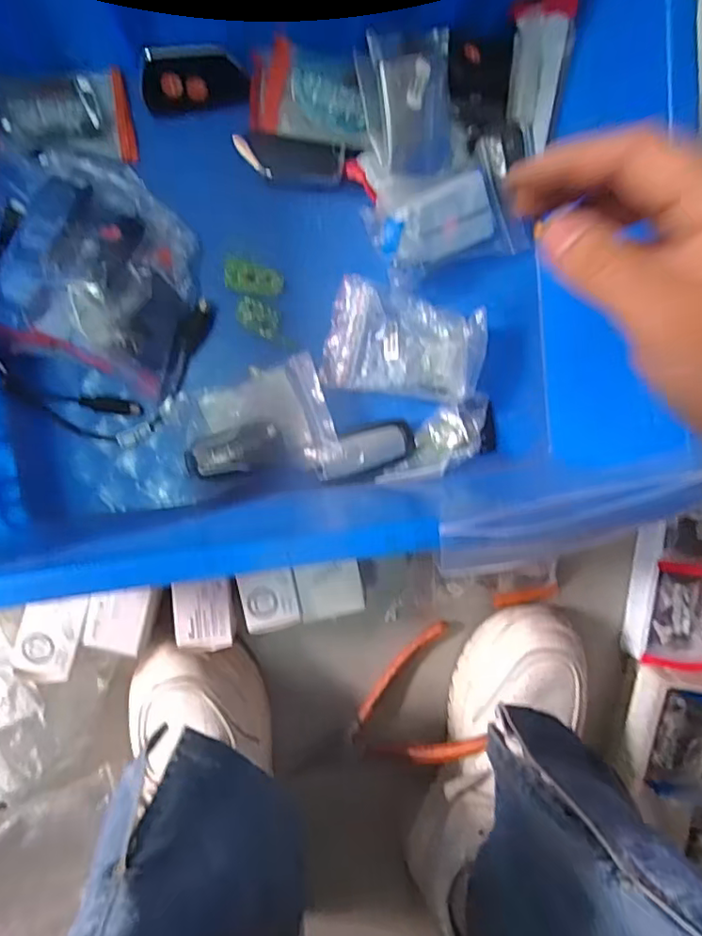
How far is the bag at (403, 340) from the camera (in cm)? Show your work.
Edges: (329, 328), (483, 366)
Actual span ≈ 11.3 cm
Span in the image = √((483 − 329)² + (366 − 328)²) = 159 px
Focal length ≈ 580 px
Distance from the camera = focal length × actual span ÷ span in the image = 580 × 11.3 ÷ 159 = 41.2 cm
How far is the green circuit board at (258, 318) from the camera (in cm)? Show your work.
Edges: (258, 298), (259, 337)
Actual span ≈ 2.8 cm
Span in the image = √((259 − 258)² + (337 − 298)²) = 39 px
Distance from the camera = focal length × actual span ÷ span in the image = 580 × 2.8 ÷ 39 = 41.6 cm
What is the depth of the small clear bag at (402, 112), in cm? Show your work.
Edges: (400, 33), (405, 177)
Actual span ≈ 9.2 cm
Span in the image = √((405 − 400)² + (177 − 33)²) = 144 px
Distance from the camera = focal length × actual span ÷ span in the image = 580 × 9.2 ÷ 144 = 37.1 cm
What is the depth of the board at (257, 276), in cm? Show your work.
Edges: (223, 273), (284, 283)
Actual span ≈ 4.4 cm
Span in the image = √((284 − 223)² + (283 − 273)²) = 62 px
Distance from the camera = focal length × actual span ÷ span in the image = 580 × 4.4 ÷ 62 = 41.2 cm
